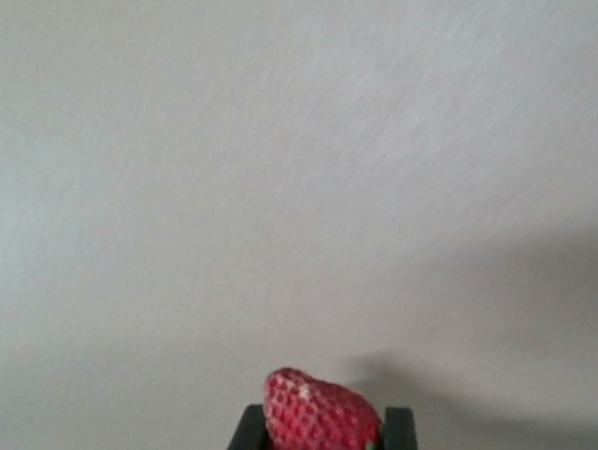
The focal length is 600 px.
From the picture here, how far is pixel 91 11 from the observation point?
0.719 feet

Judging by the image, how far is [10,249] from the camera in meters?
0.249

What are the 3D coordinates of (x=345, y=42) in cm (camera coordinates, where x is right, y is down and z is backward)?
(1.4, -5.5, -17.9)

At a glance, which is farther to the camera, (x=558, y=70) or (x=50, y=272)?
(x=50, y=272)

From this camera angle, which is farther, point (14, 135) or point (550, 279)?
point (14, 135)

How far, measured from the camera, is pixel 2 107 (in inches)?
9.53

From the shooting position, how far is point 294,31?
0.186 metres

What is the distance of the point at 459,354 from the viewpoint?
0.174 m

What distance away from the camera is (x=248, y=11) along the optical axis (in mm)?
192

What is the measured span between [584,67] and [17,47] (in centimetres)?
20.0

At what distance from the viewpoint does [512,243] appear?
0.164 metres

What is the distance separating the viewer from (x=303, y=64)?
18.6cm

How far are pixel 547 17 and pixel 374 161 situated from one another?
62mm

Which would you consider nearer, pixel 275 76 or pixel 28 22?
pixel 275 76

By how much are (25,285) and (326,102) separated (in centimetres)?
14.5

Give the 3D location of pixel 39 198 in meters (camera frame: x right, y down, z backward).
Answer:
(-0.097, -0.010, -0.239)

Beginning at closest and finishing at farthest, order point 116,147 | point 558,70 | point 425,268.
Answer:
point 558,70
point 425,268
point 116,147

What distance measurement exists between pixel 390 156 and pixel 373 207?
1.6 cm

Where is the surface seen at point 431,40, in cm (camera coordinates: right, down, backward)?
(3.8, -5.3, -16.7)

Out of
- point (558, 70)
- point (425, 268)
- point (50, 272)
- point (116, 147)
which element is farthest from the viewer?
point (50, 272)

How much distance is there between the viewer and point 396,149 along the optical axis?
0.175 m

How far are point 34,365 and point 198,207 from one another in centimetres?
10.3
